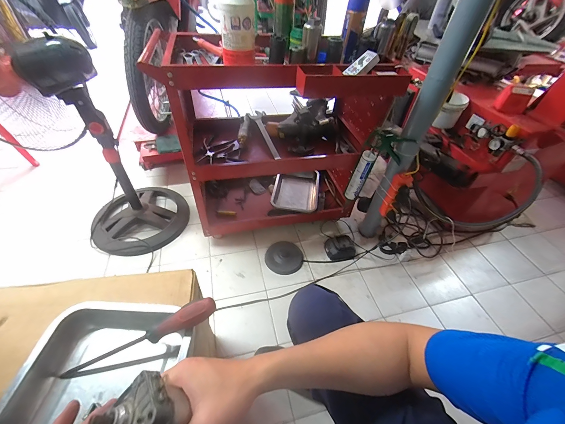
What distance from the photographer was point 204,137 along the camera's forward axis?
3.217 ft

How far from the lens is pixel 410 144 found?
0.810 metres

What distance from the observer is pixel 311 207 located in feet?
3.748

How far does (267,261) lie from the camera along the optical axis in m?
1.034

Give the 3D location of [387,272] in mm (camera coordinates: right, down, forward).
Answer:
(432, 249, 1028)

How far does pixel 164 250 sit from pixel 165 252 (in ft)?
0.053

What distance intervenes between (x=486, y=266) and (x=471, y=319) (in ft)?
0.943

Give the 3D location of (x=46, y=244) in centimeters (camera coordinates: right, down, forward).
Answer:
(-97.9, 13.4, 104.0)

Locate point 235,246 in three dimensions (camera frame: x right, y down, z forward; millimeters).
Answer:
(-204, 149, 1091)

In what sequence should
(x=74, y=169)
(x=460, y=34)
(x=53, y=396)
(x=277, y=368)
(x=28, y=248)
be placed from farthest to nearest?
(x=74, y=169) → (x=28, y=248) → (x=460, y=34) → (x=53, y=396) → (x=277, y=368)

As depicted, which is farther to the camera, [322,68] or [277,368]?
[322,68]

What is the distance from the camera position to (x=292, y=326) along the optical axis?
442 mm

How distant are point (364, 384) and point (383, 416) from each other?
86mm

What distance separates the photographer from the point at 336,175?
4.050 feet

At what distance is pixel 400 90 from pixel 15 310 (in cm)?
96.3

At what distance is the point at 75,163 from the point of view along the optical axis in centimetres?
135.7

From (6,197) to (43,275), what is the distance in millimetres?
601

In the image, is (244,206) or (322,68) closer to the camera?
(322,68)

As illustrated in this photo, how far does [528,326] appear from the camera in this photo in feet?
2.842

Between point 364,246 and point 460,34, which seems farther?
point 364,246

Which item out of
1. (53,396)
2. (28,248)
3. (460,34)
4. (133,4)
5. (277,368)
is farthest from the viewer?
(28,248)

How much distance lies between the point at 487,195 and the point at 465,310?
488 millimetres

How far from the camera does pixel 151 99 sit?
1210 millimetres
